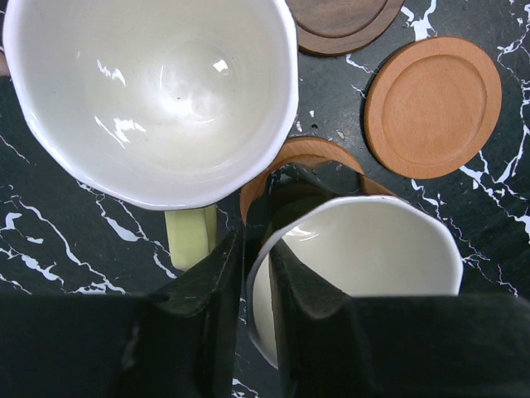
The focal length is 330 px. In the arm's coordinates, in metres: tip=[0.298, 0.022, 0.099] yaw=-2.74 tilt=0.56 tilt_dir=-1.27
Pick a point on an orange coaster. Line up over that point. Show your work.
Orange coaster: pixel (433, 103)
Where the gripper would land: (249, 195)
Gap right in the image ≈ 0.119 m
Gap up in the image ≈ 0.061 m
Image right, in the arm's axes = (cos(yaw), sin(yaw)) = (cos(-2.74), sin(-2.74)) = (-0.920, -0.391)
Image up, in the arm's axes = (-sin(yaw), cos(yaw)) = (0.391, -0.920)
Move = gap right · image right + gap up · image up = 0.119 · (-0.920, -0.391) + 0.061 · (0.391, -0.920) = (-0.086, -0.103) m
Target = tip + move = (0.298, 0.022) + (-0.086, -0.103) = (0.212, -0.081) m
Length of the move = √((-0.086)² + (-0.103)²) = 0.134 m
Lined up before the move (within 0.02 m)? 0.134 ≥ 0.02, so no
